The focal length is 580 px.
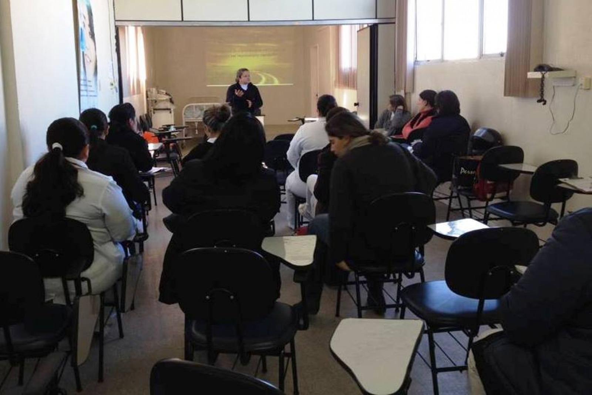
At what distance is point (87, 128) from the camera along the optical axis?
389cm

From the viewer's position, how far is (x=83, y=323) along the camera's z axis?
2350 mm

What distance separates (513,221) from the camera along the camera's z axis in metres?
4.14

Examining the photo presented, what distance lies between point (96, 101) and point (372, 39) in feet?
13.5

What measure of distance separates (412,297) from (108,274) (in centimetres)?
144

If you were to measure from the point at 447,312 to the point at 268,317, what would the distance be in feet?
2.36

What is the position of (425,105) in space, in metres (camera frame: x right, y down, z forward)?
(1.46, -1.04, 6.50)

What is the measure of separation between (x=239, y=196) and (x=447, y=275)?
1041 mm

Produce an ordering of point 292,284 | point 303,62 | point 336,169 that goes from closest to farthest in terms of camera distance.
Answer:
point 336,169 < point 292,284 < point 303,62

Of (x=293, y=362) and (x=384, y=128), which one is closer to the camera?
(x=293, y=362)

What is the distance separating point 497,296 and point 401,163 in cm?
93

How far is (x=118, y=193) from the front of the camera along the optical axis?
283 cm

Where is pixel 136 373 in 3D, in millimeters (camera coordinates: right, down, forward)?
(-769, 851, 2787)

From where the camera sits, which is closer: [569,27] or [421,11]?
[569,27]

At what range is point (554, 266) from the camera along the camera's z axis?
4.70 ft

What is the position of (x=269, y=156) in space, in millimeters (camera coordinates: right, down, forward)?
(-262, -411, 5801)

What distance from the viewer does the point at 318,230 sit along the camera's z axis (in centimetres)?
331

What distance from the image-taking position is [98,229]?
110 inches

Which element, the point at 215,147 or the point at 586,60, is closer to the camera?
the point at 215,147

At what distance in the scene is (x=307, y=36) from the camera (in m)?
14.1

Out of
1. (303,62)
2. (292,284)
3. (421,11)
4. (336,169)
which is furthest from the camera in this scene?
(303,62)

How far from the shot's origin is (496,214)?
4.32 metres

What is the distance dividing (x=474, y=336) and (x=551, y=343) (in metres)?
0.82
